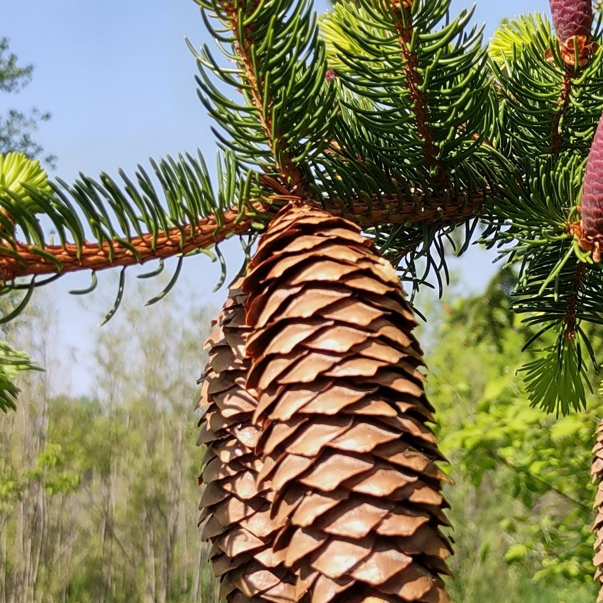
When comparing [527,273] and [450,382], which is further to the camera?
[450,382]

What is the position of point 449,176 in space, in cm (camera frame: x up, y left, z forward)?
(5, -6, 38)

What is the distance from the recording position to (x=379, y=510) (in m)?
0.26

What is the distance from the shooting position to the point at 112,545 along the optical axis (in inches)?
193

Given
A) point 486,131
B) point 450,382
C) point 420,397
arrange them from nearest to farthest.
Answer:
point 420,397 < point 486,131 < point 450,382

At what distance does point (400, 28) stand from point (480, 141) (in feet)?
0.28

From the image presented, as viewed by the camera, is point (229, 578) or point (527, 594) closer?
point (229, 578)

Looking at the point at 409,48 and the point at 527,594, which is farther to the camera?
the point at 527,594

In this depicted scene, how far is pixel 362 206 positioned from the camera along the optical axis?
0.36 metres

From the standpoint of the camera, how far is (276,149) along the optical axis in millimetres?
323

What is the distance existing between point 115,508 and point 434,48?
4.85 m

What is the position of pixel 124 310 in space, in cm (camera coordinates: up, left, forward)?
(-4, 87, 470)

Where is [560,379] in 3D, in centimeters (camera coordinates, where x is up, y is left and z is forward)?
(-4, -13, 47)

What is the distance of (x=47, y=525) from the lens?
15.4 feet

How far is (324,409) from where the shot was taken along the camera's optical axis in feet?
0.88

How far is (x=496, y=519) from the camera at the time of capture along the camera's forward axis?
16.6 feet

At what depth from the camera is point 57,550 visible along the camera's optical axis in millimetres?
4660

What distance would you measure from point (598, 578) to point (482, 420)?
1.87 m

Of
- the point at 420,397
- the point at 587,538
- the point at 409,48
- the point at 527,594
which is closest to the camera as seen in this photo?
the point at 420,397

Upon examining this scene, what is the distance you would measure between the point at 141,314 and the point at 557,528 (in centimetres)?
291

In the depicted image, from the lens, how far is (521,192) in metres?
0.38

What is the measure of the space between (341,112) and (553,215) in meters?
0.10

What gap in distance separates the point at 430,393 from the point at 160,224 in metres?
3.21
